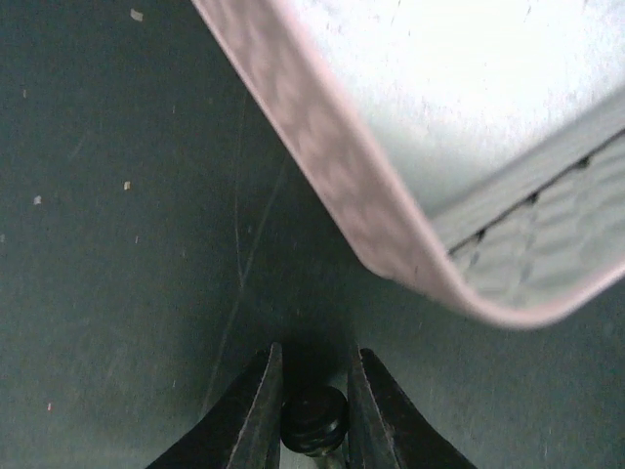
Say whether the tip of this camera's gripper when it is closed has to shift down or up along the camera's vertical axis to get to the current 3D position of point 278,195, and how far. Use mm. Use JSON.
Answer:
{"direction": "up", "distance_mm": 43}

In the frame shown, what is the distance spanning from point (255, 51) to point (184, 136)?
0.034m

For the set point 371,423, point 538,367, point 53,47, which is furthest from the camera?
point 538,367

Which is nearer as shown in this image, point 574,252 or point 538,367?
point 574,252

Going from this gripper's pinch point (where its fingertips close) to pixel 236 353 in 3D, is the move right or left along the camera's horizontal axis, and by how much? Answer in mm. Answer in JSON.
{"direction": "left", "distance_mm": 20}

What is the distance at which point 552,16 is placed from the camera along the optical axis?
10.1 cm

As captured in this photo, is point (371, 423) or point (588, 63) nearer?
point (371, 423)

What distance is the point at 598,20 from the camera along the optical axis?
0.338 ft

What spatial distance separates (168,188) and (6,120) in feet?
0.129

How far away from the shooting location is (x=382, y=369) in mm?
78

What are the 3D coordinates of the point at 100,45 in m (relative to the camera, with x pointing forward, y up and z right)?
(0.090, 0.045, -0.051)

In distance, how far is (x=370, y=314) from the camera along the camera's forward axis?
101mm

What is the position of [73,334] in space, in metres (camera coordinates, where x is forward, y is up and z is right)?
(0.092, -0.024, -0.058)

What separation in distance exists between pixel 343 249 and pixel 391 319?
23 mm

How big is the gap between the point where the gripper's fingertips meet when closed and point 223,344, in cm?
2.4

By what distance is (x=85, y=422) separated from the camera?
0.306ft

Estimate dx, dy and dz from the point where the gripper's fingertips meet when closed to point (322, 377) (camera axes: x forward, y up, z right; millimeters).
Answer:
(5, -4, 2)

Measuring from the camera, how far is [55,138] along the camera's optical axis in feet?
0.293

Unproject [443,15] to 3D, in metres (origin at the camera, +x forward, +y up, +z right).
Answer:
(0.098, 0.057, 0.033)

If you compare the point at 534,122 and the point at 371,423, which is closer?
the point at 371,423

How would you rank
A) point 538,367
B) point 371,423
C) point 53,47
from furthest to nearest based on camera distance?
point 538,367, point 53,47, point 371,423

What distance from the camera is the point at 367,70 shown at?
0.096 metres

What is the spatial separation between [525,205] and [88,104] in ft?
0.364

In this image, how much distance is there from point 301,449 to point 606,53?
0.430 feet

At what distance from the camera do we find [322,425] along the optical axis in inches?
3.51

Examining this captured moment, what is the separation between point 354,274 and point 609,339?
80 mm

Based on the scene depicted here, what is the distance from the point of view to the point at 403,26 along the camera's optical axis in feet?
0.316
